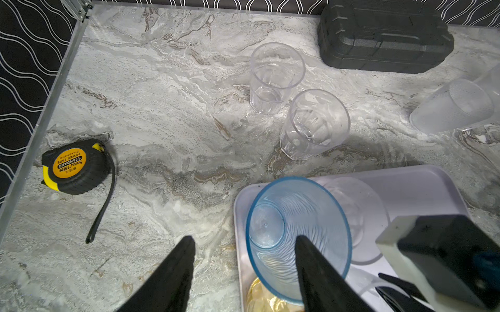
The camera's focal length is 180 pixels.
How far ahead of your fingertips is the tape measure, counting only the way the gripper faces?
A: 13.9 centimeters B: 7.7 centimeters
A

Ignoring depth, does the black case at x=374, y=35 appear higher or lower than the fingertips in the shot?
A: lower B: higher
B

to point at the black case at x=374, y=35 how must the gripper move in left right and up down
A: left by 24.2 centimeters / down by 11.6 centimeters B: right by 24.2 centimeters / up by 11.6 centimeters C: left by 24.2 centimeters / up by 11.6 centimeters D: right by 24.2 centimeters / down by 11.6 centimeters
B

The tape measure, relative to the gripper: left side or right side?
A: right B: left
B

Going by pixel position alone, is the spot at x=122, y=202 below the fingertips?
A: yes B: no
B

